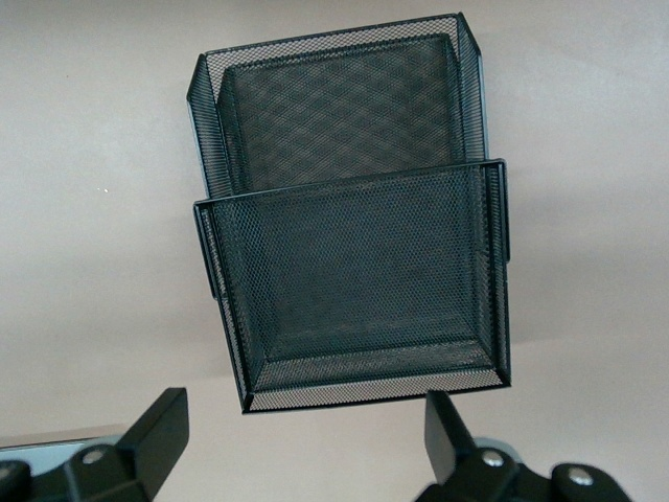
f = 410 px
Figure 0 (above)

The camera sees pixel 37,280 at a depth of 51.4 centimeters.
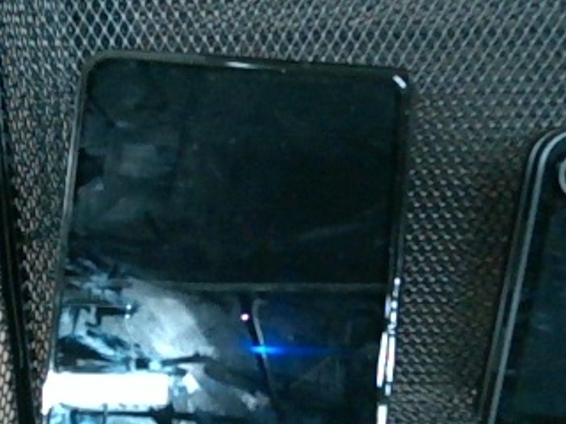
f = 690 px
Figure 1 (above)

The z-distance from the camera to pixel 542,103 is 29.7 centimeters.
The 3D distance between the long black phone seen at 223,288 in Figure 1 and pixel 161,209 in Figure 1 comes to 2.1 centimeters.
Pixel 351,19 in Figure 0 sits 43.1 centimeters from the camera.
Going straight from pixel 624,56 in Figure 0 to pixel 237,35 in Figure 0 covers 41.6 centimeters.
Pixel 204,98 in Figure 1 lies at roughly 14.4 centimeters from the camera.
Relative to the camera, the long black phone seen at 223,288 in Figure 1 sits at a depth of 14.1 centimeters.
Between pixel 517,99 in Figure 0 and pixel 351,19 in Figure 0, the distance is 20.1 centimeters.
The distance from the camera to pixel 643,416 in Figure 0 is 51.7 centimeters.
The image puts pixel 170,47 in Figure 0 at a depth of 44.5 centimeters.
